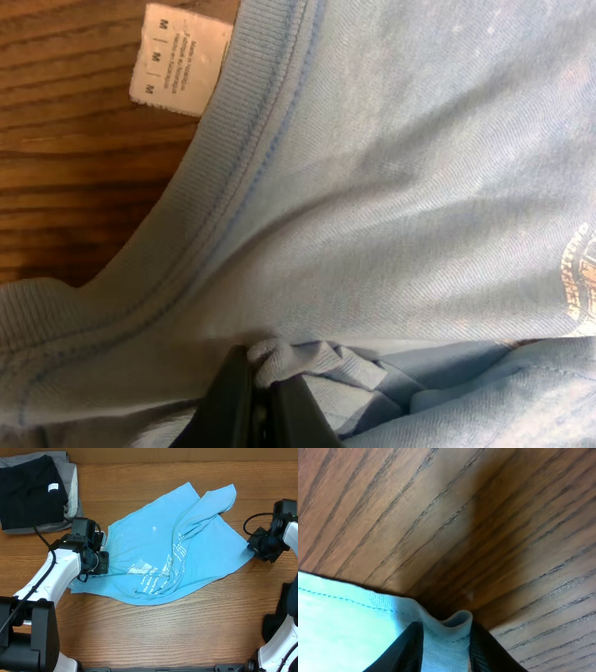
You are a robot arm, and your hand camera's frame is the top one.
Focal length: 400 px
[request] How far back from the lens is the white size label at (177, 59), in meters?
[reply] Maybe 0.109m.
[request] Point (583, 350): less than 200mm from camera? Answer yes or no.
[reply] yes
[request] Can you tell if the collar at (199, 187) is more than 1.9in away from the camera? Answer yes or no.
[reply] yes
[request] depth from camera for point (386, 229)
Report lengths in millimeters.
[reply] Estimated at 128mm.
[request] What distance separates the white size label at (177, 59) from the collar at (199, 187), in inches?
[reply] Somewhere around 1.4in.
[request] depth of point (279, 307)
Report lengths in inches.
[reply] Estimated at 4.7in.
